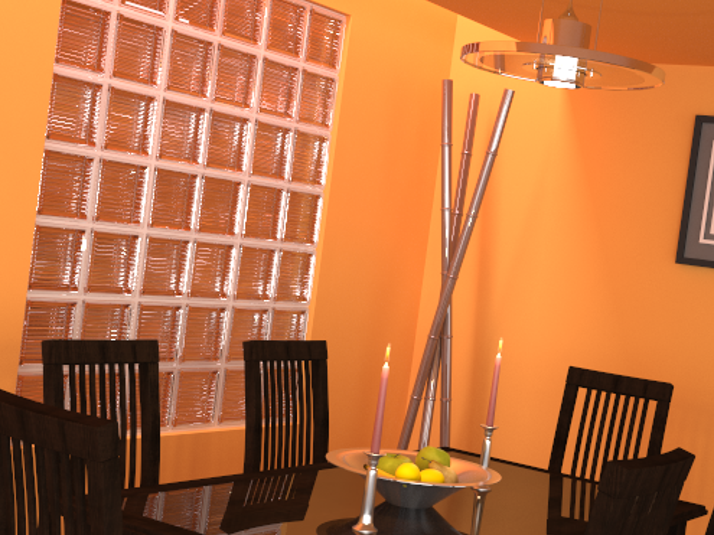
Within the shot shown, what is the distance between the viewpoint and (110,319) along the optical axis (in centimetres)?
327

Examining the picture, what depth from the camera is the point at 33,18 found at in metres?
2.95

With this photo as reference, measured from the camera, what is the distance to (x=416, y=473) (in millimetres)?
2315

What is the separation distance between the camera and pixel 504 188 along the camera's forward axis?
13.9 feet

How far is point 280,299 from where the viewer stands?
3799 millimetres

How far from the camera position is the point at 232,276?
3.61 m

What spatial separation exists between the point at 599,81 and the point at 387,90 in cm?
139

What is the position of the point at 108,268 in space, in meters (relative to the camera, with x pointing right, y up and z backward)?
(-0.61, 0.00, -3.25)

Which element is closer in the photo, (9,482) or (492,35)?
(9,482)

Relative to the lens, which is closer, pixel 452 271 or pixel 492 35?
pixel 452 271

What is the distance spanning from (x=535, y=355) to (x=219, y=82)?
1.38 m

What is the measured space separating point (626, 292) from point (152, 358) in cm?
180

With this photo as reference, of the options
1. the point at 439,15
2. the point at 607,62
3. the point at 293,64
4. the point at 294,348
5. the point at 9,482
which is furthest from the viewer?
the point at 439,15

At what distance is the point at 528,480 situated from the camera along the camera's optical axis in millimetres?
2816

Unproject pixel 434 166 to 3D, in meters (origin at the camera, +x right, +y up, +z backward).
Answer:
(0.27, 0.34, -4.36)

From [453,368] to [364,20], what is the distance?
1.19 meters

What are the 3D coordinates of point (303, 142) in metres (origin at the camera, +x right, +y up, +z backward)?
(-0.15, 0.37, -3.80)

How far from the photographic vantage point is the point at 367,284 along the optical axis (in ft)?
13.5

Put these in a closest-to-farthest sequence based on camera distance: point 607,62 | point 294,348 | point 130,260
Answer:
point 607,62 → point 294,348 → point 130,260

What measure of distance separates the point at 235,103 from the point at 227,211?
11.6 inches

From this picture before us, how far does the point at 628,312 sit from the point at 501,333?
1.50 feet

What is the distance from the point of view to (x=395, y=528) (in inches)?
87.0

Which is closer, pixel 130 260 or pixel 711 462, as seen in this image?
pixel 130 260
